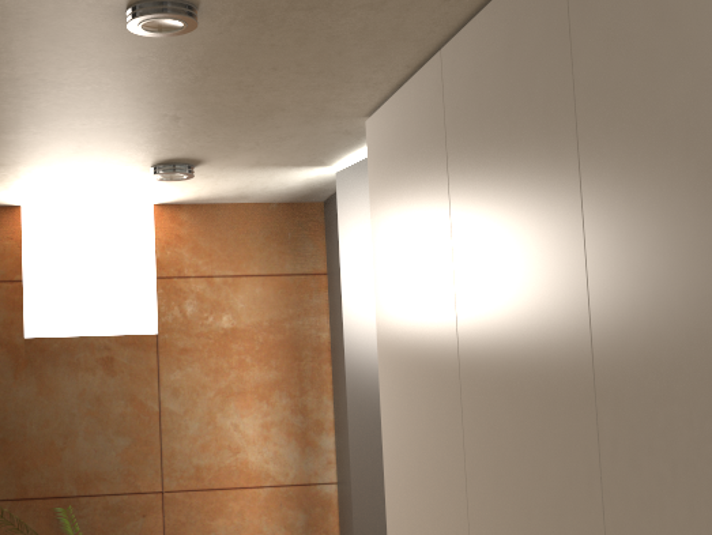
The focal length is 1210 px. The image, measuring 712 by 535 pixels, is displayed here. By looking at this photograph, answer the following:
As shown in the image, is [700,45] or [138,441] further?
[138,441]

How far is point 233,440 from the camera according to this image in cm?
546

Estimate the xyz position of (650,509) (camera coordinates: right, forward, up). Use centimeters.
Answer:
(54, 226, -44)

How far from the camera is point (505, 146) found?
2.90 m

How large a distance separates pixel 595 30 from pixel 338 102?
61.4 inches

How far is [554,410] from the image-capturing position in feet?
8.72

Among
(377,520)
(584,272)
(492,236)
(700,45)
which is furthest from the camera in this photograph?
(377,520)

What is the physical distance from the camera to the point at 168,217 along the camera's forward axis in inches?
217

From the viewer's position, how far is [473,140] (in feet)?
10.2

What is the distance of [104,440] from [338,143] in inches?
71.6

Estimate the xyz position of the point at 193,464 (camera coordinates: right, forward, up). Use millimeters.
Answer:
(-732, 5401, -893)

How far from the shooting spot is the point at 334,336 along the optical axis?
18.2 ft

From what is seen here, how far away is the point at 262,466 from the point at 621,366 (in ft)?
10.9

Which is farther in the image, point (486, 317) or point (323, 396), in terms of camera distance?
point (323, 396)

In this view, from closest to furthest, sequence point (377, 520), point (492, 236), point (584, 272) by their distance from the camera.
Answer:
point (584, 272), point (492, 236), point (377, 520)

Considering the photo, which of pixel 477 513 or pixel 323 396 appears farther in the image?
pixel 323 396

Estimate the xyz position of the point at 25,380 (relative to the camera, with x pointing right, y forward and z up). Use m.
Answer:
(-1.47, 5.26, -0.50)

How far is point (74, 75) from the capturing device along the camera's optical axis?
11.2 ft

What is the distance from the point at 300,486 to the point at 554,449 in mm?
2994

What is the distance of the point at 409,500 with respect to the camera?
3.71 metres

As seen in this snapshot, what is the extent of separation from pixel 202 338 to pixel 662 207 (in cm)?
354

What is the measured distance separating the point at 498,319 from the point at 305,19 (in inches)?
35.2

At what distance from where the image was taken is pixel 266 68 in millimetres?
3475
